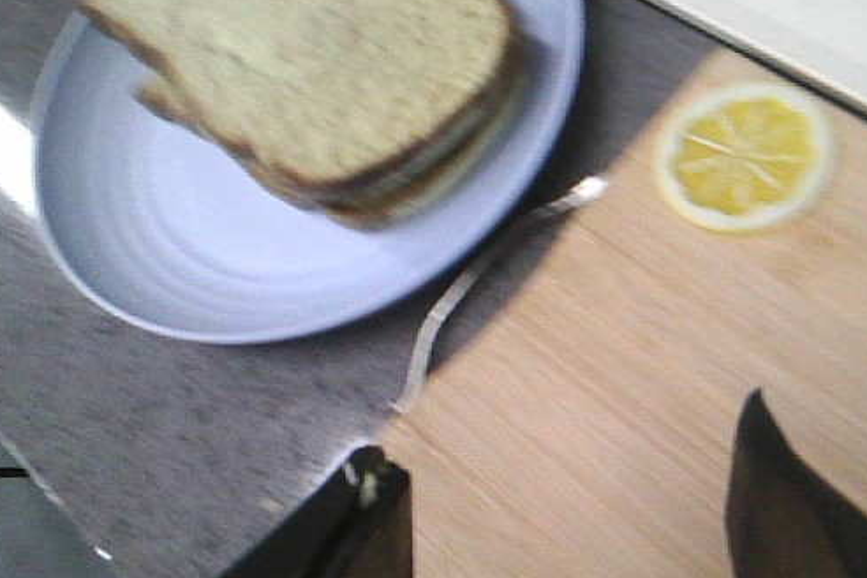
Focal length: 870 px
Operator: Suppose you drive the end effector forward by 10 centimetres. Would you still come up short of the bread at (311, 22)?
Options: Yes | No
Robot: Yes
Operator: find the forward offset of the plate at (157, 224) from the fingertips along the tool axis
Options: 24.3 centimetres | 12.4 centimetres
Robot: 24.3 centimetres
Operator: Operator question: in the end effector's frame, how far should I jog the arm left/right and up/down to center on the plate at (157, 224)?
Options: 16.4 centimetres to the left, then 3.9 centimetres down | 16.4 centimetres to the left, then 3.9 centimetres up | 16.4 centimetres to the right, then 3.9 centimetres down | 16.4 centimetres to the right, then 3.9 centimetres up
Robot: 16.4 centimetres to the left, then 3.9 centimetres down
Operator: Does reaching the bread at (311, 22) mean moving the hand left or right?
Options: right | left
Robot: left
